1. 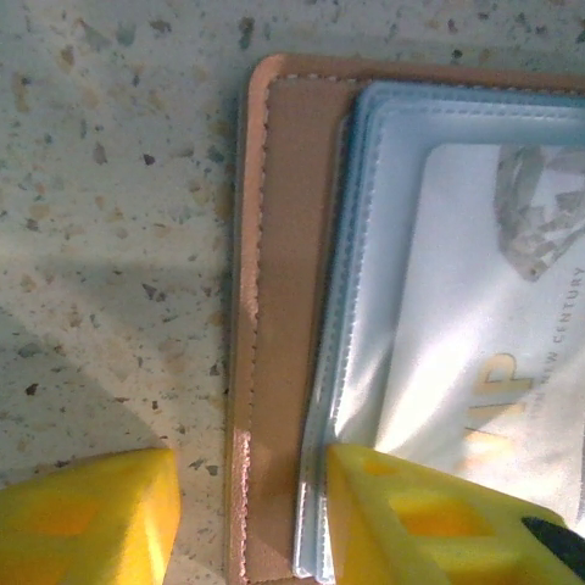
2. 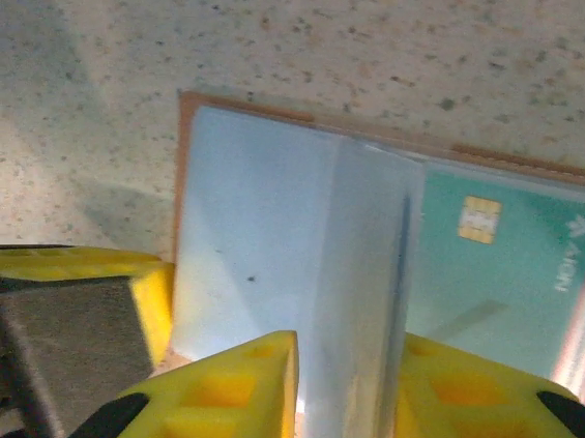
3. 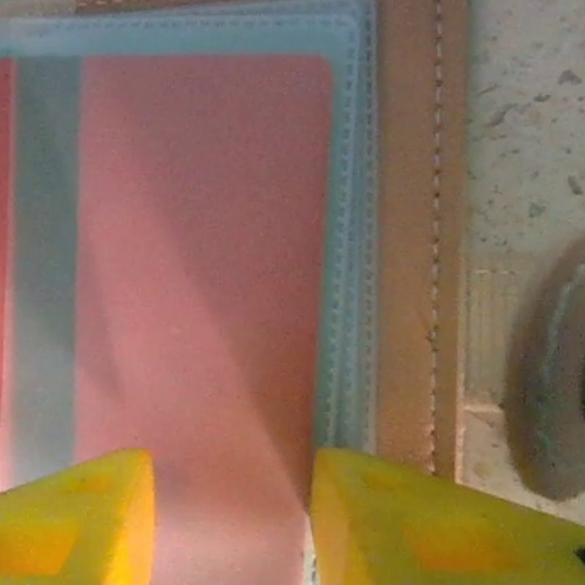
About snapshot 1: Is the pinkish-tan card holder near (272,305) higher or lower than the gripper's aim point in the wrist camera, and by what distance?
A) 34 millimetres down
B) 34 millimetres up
B

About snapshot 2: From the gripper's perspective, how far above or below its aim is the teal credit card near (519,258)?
15 millimetres up

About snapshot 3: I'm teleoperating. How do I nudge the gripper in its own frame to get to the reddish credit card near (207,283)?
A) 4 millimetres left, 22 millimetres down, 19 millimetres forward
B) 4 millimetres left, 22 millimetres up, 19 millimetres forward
B

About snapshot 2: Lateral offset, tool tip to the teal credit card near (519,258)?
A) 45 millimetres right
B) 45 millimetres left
A

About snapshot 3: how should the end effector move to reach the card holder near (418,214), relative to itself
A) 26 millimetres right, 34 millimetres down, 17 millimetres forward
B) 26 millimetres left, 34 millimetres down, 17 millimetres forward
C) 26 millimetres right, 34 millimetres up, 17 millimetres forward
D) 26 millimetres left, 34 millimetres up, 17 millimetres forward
C

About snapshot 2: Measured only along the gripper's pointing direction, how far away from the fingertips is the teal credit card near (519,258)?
16 millimetres

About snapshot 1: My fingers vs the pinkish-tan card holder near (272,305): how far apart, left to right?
4 millimetres right

